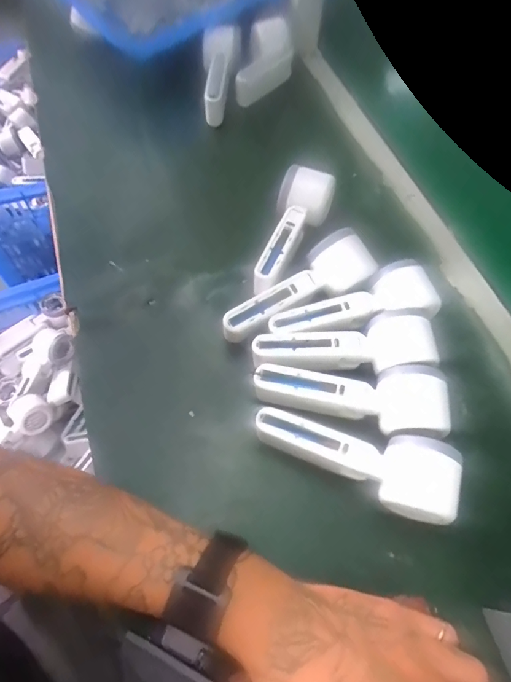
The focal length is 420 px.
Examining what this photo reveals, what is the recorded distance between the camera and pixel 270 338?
384 millimetres

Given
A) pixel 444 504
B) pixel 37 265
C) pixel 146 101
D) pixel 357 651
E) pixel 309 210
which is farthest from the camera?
pixel 37 265

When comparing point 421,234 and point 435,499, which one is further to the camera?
point 421,234

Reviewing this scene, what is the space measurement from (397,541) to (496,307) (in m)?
0.26

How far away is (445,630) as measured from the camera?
268mm

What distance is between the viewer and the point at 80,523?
10.82 inches

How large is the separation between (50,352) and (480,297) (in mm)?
662

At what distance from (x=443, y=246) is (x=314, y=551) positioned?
35.3 centimetres

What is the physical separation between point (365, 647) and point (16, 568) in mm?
217

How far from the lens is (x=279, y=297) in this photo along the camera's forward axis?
400mm

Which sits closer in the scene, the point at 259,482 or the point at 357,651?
the point at 357,651

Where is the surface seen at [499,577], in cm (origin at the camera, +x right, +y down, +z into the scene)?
(19.6, 19.0, 34.0)

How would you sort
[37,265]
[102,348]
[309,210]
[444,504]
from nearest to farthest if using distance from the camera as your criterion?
[444,504]
[102,348]
[309,210]
[37,265]

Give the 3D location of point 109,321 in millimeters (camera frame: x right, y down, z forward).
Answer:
(-143, -19, 413)

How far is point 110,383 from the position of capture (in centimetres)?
40.7

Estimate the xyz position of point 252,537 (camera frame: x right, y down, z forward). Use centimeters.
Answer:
(-0.2, 17.0, 36.6)

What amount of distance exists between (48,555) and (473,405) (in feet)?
1.19

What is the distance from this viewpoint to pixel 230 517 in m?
0.37

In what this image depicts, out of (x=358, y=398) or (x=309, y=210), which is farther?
(x=309, y=210)

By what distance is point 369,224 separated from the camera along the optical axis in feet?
1.58

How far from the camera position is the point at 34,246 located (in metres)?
0.98

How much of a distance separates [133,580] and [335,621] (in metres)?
0.12

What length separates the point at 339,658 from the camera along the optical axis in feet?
0.76
